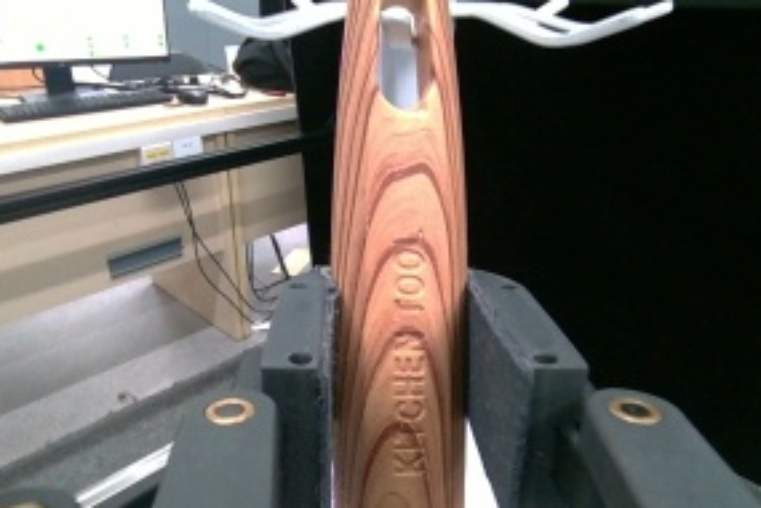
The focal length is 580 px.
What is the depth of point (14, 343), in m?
1.812
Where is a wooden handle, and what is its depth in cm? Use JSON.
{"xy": [399, 263], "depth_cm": 9.6}
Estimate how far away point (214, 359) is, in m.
1.745
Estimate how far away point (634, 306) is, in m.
1.080
